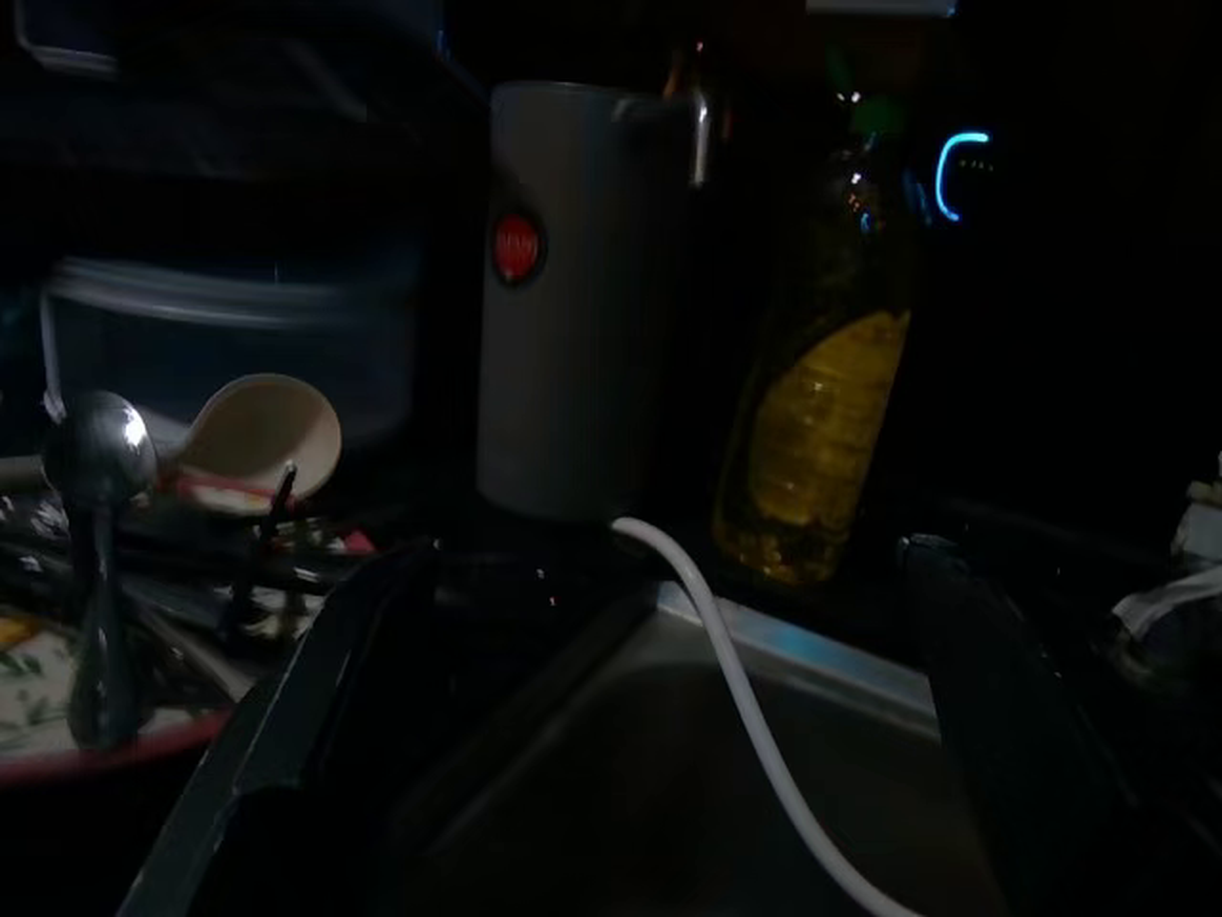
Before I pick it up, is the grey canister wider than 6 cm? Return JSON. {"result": true}
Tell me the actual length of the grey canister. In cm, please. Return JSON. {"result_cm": 23.9}
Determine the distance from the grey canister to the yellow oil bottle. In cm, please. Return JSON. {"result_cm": 15.5}
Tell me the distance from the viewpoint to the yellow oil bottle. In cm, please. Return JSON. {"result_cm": 44.7}
